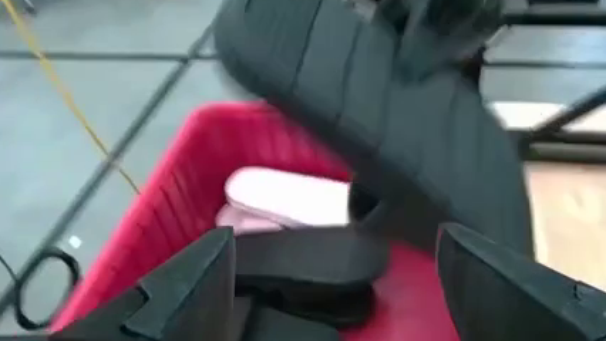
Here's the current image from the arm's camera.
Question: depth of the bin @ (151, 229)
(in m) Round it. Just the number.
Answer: 0.6

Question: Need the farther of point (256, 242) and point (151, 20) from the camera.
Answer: point (151, 20)

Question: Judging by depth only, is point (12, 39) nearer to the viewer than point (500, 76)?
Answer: No.

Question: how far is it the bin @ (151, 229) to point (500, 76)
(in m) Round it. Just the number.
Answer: 2.5

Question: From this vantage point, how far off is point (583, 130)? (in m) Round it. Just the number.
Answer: 0.9

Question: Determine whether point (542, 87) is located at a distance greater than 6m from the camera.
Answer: No.

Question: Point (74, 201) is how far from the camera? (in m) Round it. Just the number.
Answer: 2.2

